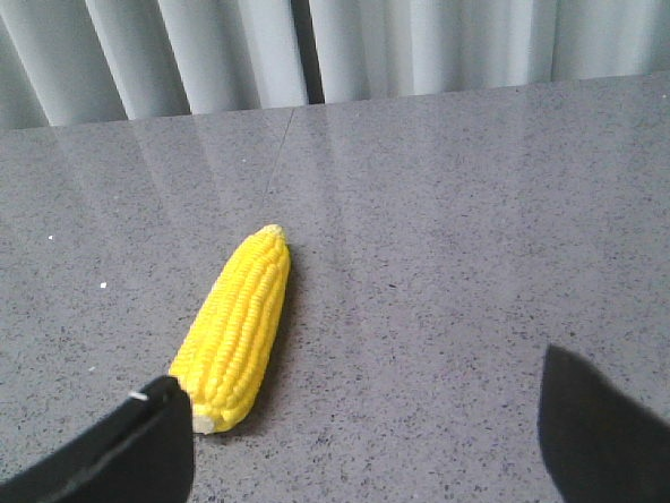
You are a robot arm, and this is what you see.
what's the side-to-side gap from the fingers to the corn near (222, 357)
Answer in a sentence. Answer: Lining my fingers up with the corn near (222, 357) takes a sideways move of 79 mm to the left.
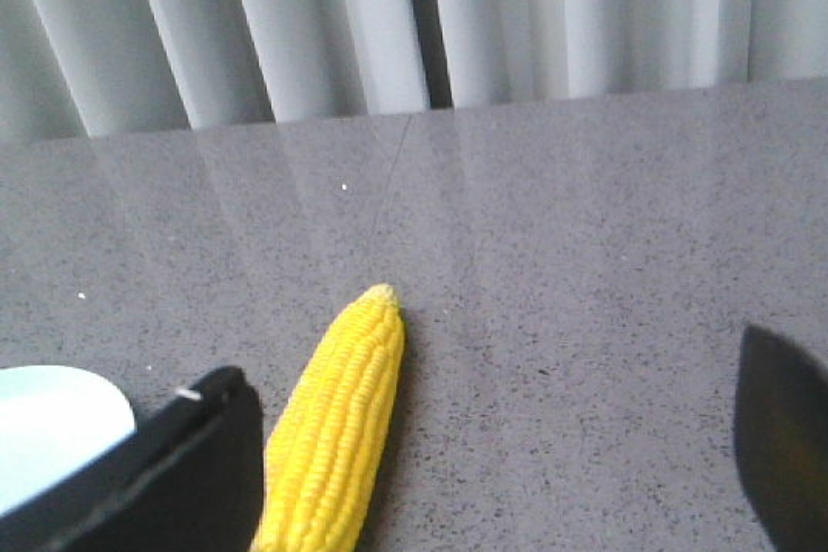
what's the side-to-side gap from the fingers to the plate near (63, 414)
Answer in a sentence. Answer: Lining my fingers up with the plate near (63, 414) takes a sideways move of 232 mm to the left.
